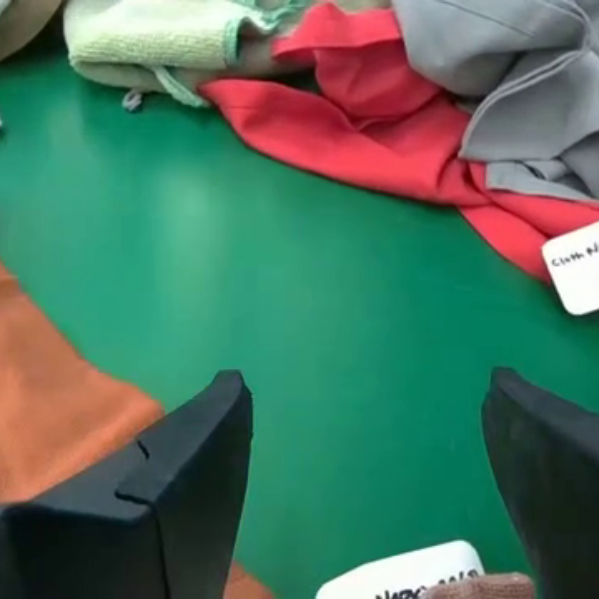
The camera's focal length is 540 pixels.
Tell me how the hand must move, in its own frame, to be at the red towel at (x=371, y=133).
right by 1.9 cm, up by 4.4 cm and forward by 20.7 cm
